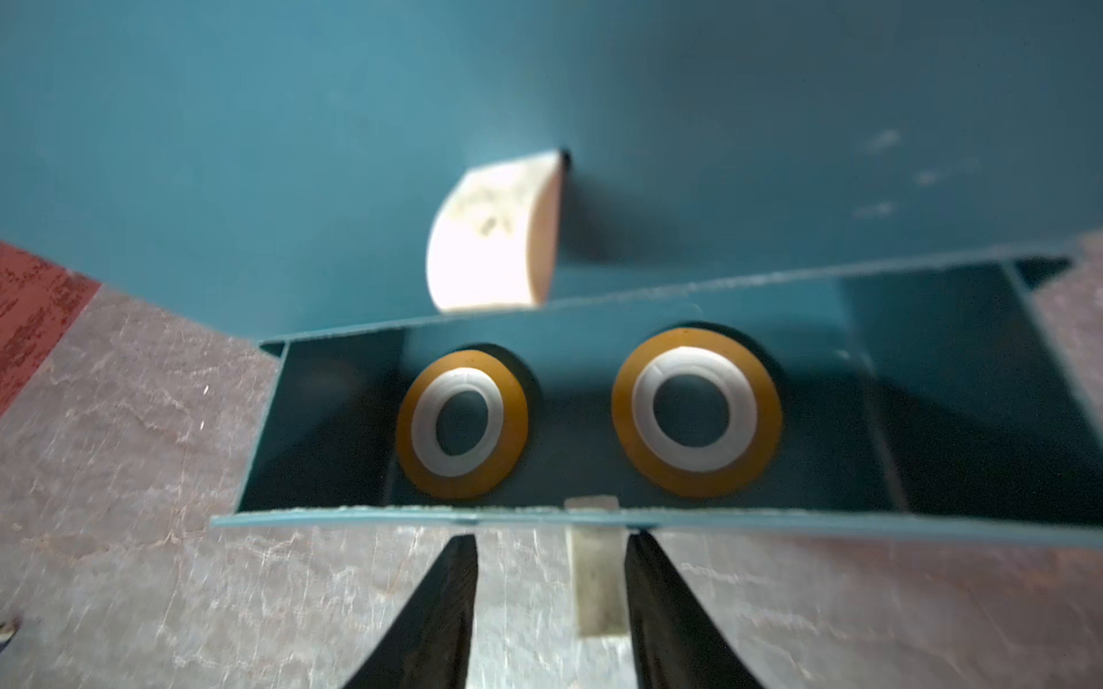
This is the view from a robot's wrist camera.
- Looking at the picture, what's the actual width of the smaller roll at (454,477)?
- About 5.4 cm, judging by the image.
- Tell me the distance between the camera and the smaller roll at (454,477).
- Roughly 14.5 cm from the viewpoint.
